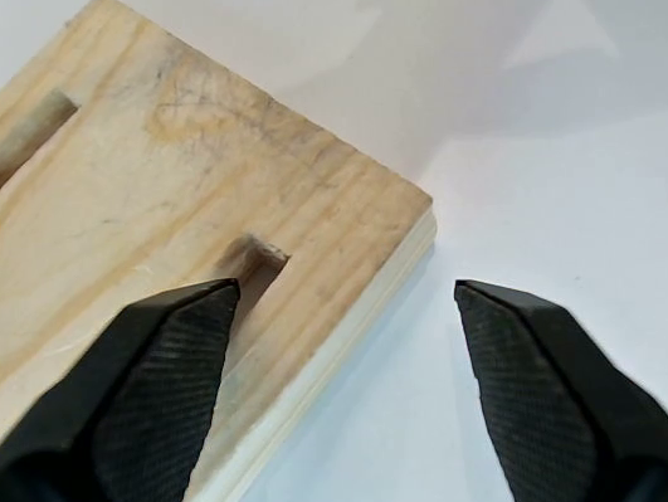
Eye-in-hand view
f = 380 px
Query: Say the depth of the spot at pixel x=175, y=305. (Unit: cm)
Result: 7.4
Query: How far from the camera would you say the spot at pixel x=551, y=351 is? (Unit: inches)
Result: 2.4
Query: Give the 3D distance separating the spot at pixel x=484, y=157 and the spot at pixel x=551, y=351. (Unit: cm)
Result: 8.5
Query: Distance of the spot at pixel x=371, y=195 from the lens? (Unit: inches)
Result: 4.0
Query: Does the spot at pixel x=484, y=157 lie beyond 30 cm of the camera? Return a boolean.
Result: False
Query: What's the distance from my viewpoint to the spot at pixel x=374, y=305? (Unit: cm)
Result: 10.7
